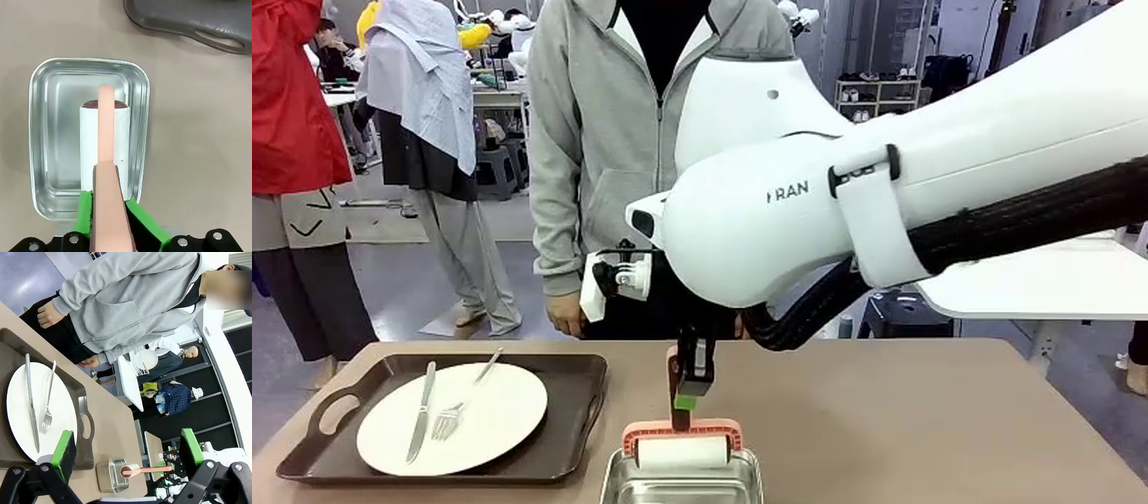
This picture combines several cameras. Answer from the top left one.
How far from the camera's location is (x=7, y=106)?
294 mm

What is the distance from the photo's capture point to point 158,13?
31.3cm

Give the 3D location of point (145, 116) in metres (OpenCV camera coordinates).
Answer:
(0.022, -0.011, 0.280)

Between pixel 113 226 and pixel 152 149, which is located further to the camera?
pixel 152 149

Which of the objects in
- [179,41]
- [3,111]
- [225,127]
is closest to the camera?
[3,111]

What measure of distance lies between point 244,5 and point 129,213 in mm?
372

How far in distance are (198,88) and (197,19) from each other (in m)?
0.10

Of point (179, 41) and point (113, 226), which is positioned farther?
point (179, 41)

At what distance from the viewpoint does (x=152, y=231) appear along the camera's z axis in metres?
0.11

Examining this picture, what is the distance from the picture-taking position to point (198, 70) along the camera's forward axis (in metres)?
0.35

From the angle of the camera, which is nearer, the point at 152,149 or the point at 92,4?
the point at 92,4

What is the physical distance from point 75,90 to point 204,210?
280 mm

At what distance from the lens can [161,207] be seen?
1.217 feet

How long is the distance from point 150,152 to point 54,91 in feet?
0.51

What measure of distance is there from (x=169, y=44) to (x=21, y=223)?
32.5cm

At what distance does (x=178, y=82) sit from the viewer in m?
0.34

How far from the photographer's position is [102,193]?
0.451 ft

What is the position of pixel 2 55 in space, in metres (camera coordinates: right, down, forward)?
(-0.152, -0.090, 0.281)

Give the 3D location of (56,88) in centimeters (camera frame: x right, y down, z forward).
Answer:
(-8.5, -4.7, 30.3)

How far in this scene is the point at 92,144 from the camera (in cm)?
19.5

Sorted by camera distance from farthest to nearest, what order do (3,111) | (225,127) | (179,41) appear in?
(225,127) → (179,41) → (3,111)

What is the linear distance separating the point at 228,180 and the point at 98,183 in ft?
1.03

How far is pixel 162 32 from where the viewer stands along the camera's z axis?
325 mm
